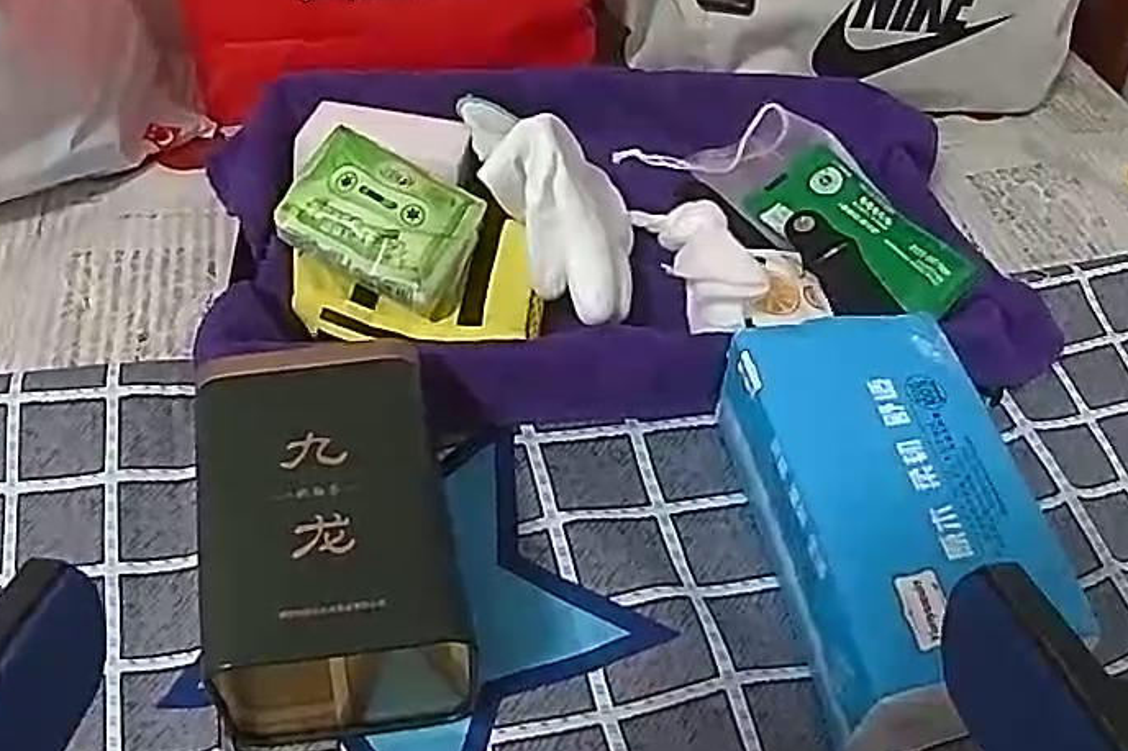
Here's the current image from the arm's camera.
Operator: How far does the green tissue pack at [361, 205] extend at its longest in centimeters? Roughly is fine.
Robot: About 8 centimetres
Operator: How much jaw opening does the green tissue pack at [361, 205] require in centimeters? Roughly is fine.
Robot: About 5 centimetres
